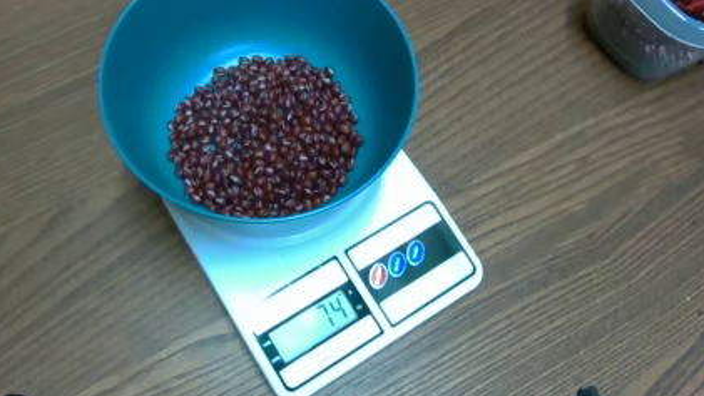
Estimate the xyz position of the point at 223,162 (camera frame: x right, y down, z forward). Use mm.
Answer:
(-78, -21, 325)

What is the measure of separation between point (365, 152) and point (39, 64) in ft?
0.842

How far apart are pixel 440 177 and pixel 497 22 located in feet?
0.490

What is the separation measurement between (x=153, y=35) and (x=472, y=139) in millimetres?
228

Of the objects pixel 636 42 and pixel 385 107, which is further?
pixel 636 42

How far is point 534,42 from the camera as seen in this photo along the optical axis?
44.7cm

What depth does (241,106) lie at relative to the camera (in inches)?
13.33

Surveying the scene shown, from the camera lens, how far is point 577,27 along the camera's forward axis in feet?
1.504

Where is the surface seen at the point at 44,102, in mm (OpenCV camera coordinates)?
(-222, -69, 379)

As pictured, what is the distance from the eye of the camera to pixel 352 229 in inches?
13.50

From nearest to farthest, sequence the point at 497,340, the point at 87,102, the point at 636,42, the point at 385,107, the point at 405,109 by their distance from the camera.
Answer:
the point at 405,109, the point at 385,107, the point at 497,340, the point at 87,102, the point at 636,42

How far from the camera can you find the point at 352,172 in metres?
0.334

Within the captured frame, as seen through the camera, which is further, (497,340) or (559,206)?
(559,206)

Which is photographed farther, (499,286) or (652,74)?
(652,74)

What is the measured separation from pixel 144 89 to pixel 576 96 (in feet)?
1.028

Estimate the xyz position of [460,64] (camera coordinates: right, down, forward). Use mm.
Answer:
(82, -102, 431)

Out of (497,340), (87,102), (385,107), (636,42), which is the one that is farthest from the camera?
(636,42)

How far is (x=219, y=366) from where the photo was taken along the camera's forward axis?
32.1 cm

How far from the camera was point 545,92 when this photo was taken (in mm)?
429

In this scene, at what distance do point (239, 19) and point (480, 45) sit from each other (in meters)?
0.195

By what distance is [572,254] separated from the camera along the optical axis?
1.243 ft

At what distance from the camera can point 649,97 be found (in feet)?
1.438

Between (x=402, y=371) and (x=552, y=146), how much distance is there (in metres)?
0.200
